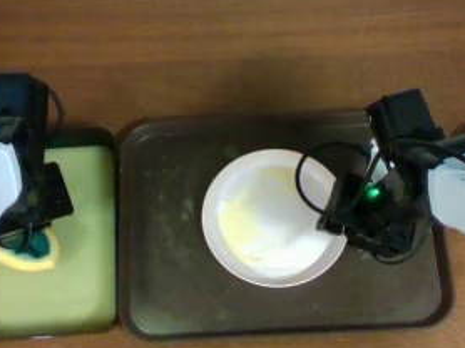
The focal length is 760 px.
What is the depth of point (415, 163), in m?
0.692
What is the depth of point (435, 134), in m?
0.757
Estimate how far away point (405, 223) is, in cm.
81.1
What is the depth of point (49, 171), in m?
0.852
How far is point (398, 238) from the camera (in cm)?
85.9
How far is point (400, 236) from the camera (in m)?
0.861
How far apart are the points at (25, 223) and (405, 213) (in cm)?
40.2
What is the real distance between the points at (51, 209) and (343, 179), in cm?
32.6
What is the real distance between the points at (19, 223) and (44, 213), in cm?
3.2
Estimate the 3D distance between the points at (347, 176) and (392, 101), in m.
0.122
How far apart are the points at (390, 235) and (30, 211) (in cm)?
38.8
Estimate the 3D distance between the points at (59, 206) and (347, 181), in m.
0.320
